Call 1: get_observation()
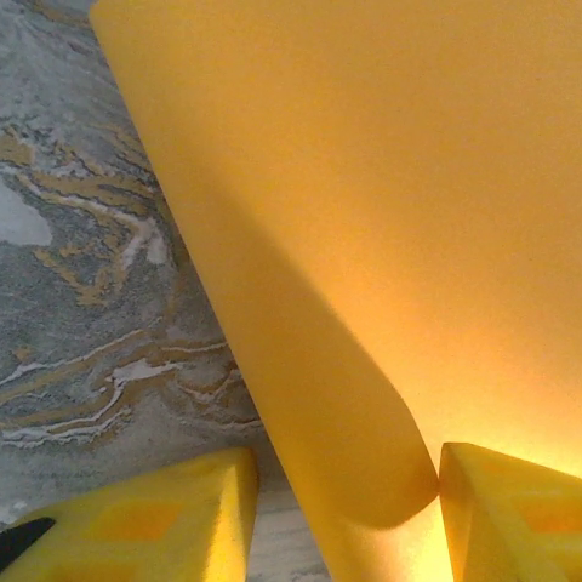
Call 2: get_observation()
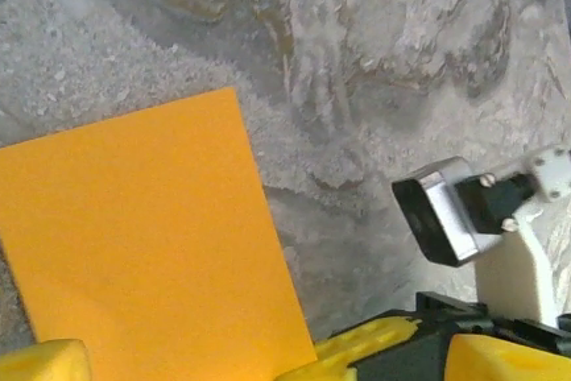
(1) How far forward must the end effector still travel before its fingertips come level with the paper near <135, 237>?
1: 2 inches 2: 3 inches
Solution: 2
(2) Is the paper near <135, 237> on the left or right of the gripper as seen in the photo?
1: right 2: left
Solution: 2
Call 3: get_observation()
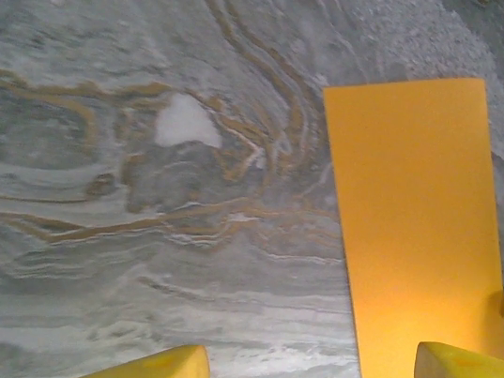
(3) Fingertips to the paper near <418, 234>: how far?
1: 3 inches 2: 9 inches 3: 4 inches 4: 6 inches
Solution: 3
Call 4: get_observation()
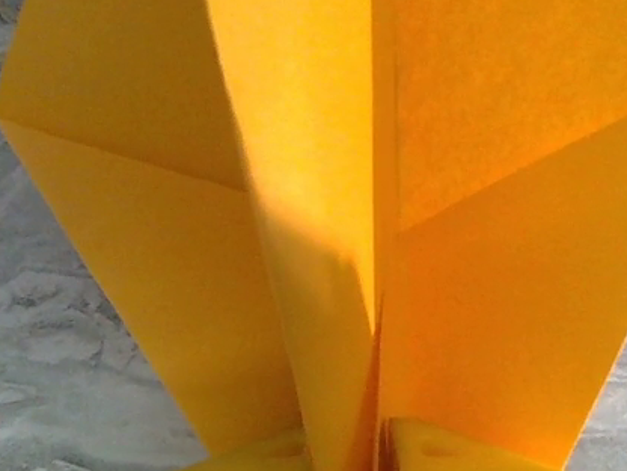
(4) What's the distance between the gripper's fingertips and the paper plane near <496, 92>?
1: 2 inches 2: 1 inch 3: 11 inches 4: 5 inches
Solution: 1
